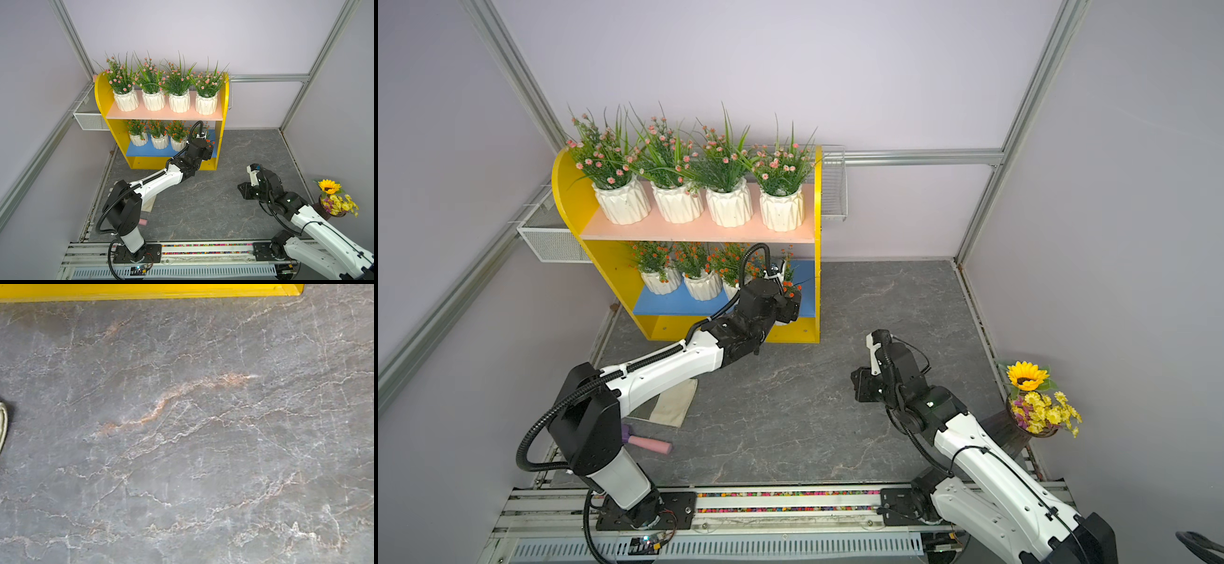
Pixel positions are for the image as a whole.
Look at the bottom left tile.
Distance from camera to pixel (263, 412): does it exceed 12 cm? Yep.
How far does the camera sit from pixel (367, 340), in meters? Around 0.224 m.
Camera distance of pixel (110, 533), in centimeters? Around 33.3 cm.
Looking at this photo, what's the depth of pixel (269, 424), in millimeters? Around 259 mm.
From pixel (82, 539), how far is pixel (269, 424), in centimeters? Around 20.0 cm.
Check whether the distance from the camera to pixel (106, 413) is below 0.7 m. Yep.
